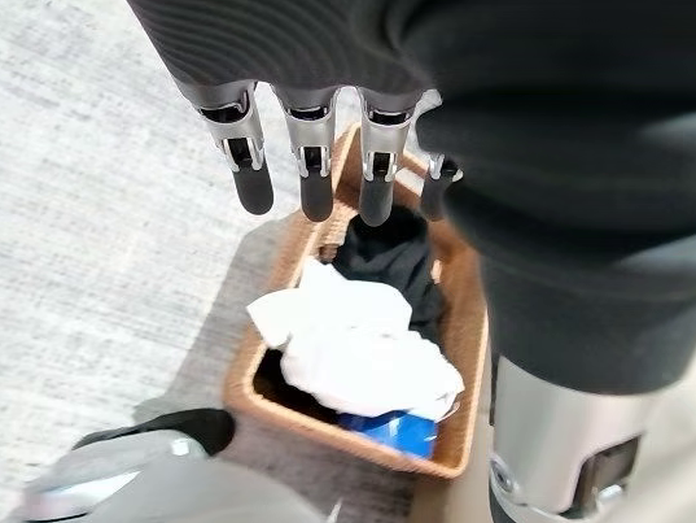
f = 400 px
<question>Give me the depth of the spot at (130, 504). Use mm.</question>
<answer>231mm</answer>
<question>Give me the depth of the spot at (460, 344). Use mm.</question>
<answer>574mm</answer>
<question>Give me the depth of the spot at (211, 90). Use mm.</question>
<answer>111mm</answer>
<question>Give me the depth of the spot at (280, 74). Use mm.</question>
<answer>90mm</answer>
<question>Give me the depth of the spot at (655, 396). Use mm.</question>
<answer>63mm</answer>
